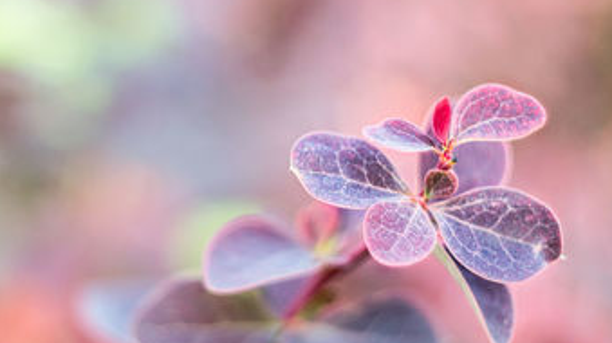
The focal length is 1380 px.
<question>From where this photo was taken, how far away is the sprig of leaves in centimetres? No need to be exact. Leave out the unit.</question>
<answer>21</answer>
